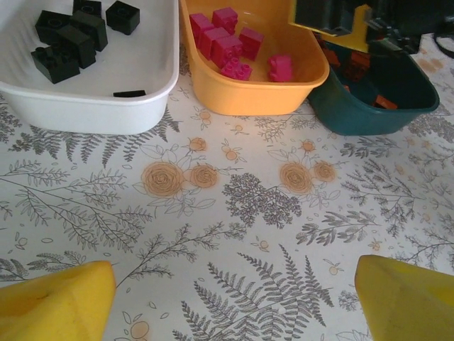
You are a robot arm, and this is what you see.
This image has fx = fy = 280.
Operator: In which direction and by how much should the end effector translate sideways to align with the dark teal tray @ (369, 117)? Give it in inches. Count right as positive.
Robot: +6
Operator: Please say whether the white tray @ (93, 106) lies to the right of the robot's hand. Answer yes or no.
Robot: No.
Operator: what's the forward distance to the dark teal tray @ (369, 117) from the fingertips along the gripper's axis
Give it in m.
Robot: 0.25
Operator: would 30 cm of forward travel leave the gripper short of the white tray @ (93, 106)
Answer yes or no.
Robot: No.
